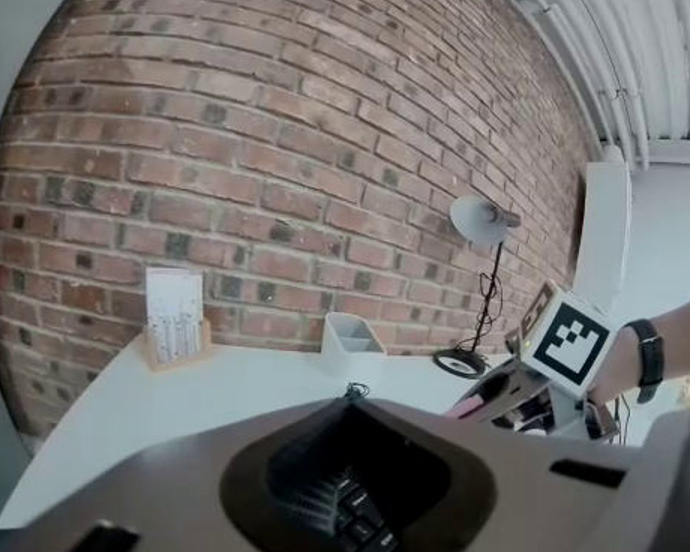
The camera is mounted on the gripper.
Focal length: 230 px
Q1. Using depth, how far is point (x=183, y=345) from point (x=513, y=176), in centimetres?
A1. Roughly 102.1 centimetres.

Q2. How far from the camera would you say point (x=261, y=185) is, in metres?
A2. Its depth is about 0.372 metres.

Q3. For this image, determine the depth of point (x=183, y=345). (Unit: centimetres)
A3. The camera is 29.3 centimetres from point (x=183, y=345).

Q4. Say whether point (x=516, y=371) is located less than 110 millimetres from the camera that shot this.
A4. No.

